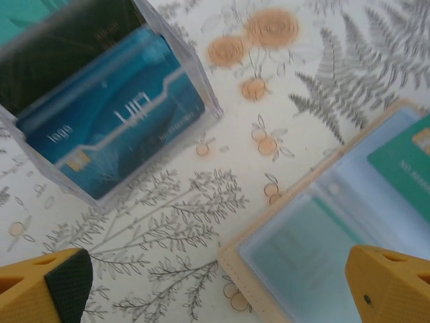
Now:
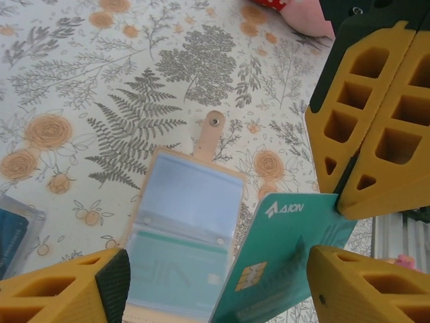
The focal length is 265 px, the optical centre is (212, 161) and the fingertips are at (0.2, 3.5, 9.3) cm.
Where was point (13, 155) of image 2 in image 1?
[226, 40]
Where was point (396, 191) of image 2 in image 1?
out of view
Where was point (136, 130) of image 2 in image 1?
[380, 66]
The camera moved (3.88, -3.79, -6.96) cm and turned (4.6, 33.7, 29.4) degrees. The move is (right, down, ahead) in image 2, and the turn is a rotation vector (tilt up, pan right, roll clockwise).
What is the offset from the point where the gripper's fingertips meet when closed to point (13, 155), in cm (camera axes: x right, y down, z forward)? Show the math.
In image 1: (226, 40)
Lens distortion: small
Without the rotation = (226, 40) rotated by (-4.6, -33.7, -29.4) degrees = (-10, 95)
Shift in y = 95 - 155 = -60 px
Pixels from centre = 95 - 161 = -66 px
Depth = (focal length × move down - pixels from centre × move ahead) / shift = (265 × (-3.79) - (-66) × (-6.96)) / (-60) = (-1004.35 - 459.36) / (-60) = -1463.71 / (-60) = 24.4 cm
Right of the camera ≈ -18.5 cm
Down from the camera ≈ -0.5 cm
From the fingertips = (right, down, depth) - fingertips = (-18.5, -0.5, 24.4) - (0.2, 3.5, 9.3) = (-18.7, -4.0, 15.1) cm
Is that point where the fingertips would close? no
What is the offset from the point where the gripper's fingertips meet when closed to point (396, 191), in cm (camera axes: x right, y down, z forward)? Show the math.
In image 1: out of view, so can't triangulate
Depth by eye ≈ 8.3 cm
Right of the camera = (x - centre x) × depth / focal length = (396 - 212) × 8.3 / 265 = 5.8 cm
Down from the camera = (y - centre y) × depth / focal length = (191 - 161) × 8.3 / 265 = 0.9 cm
From the fingertips = (right, down, depth) - fingertips = (5.8, 0.9, 8.3) - (0.2, 3.5, 9.3) = (5.6, -2.6, -1.0) cm
Is that point where the fingertips would close? no
